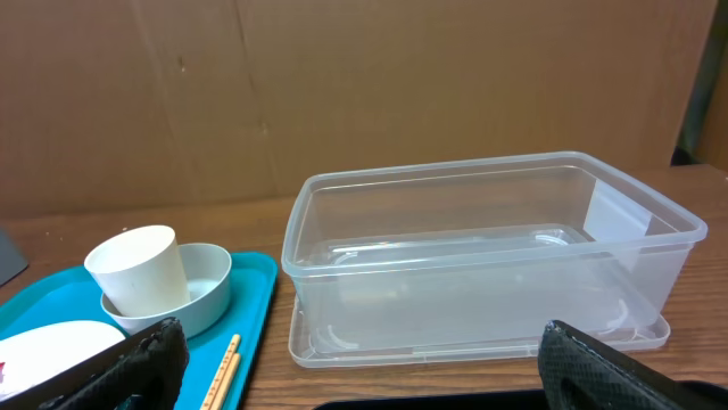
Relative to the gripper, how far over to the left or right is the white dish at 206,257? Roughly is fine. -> 18 cm to the left
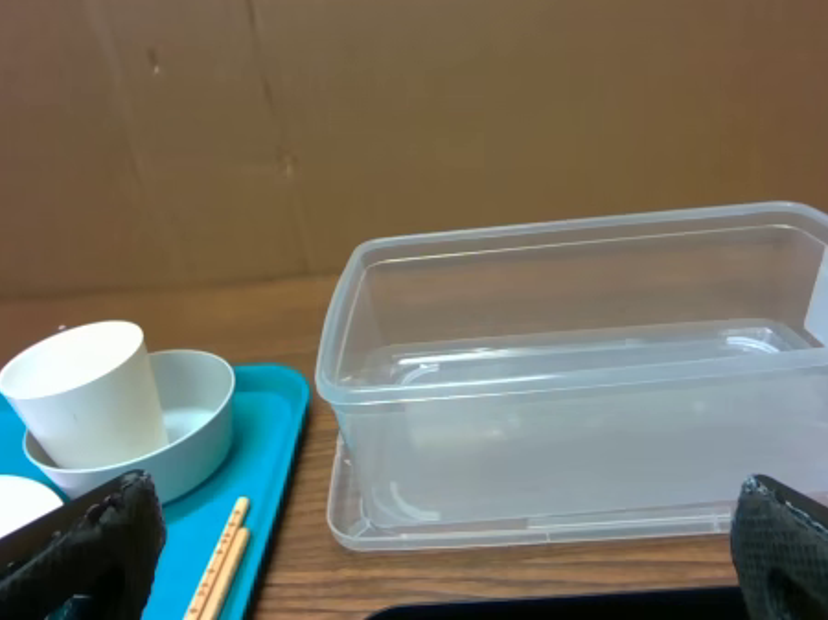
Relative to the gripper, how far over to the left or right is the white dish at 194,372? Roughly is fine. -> 18 cm to the left
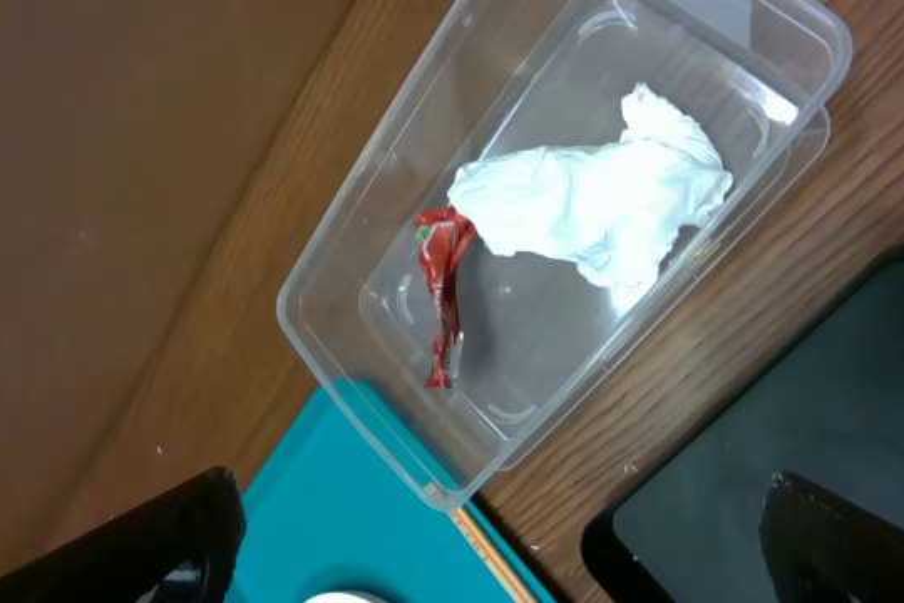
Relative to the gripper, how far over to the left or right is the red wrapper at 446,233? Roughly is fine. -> 4 cm to the left
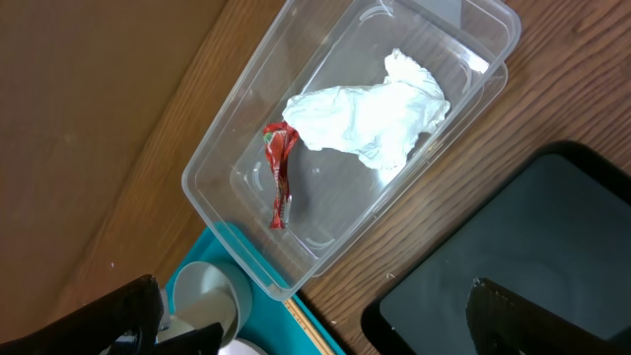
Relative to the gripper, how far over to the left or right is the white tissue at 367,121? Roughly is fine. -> 6 cm to the right
